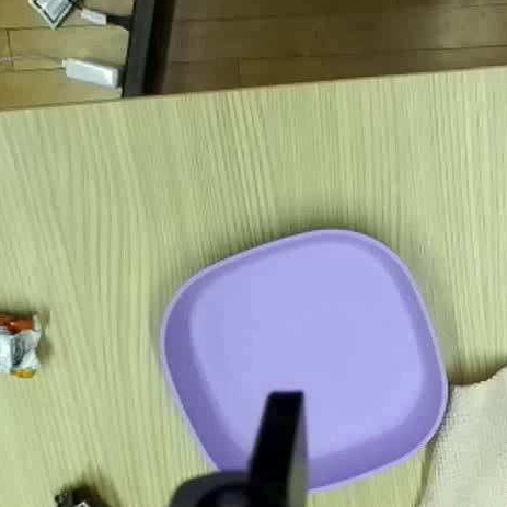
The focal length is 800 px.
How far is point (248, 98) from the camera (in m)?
0.523
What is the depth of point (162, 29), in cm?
115.8
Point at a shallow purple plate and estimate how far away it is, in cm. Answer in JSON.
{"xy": [299, 317], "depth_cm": 57.0}
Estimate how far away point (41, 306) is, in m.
0.557
